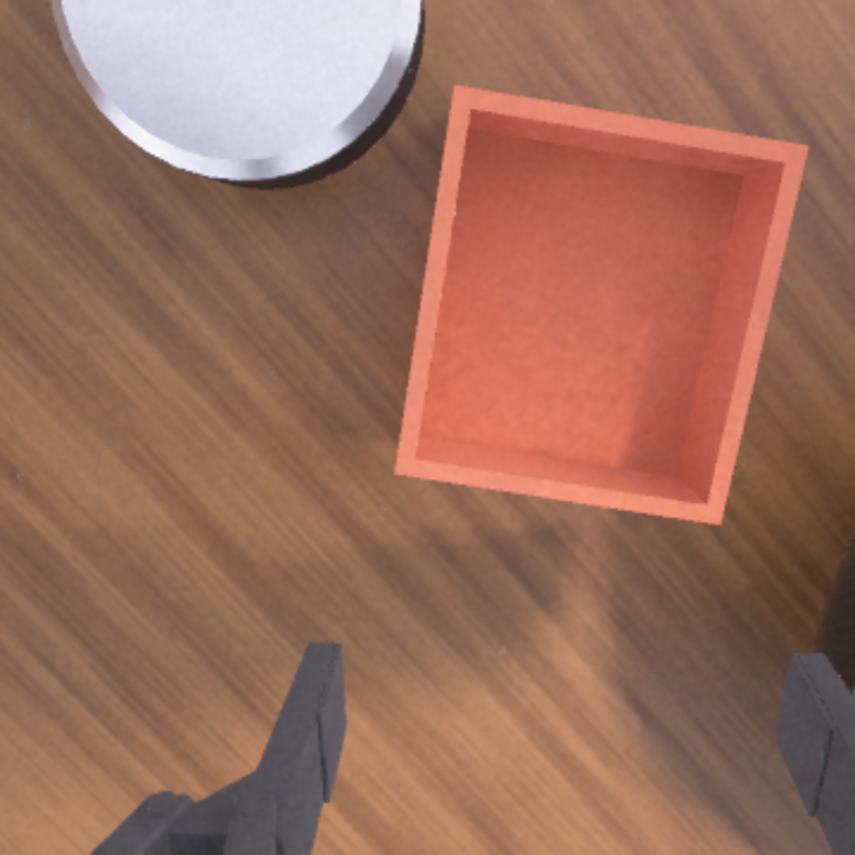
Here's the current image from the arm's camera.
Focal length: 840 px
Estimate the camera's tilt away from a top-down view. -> 11°
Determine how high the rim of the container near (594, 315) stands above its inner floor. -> 29 mm
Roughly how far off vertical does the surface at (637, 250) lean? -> 90°
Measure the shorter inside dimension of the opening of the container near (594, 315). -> 75 mm
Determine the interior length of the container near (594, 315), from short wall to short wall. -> 85 mm
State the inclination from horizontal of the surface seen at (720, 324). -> 88°
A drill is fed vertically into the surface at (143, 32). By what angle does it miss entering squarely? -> 0°
